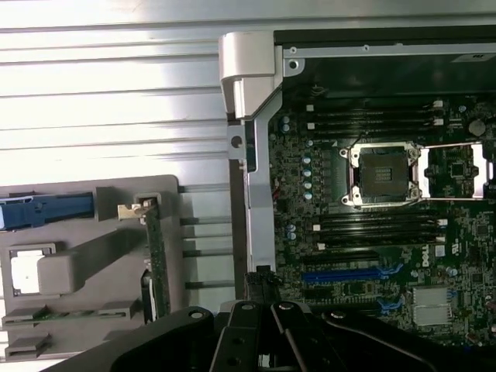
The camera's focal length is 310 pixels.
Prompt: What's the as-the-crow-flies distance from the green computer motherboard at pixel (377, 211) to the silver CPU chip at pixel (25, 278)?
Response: roughly 0.415 m

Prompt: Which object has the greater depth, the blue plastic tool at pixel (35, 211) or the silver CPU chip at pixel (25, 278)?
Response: the silver CPU chip

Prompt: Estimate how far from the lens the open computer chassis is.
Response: roughly 0.354 m

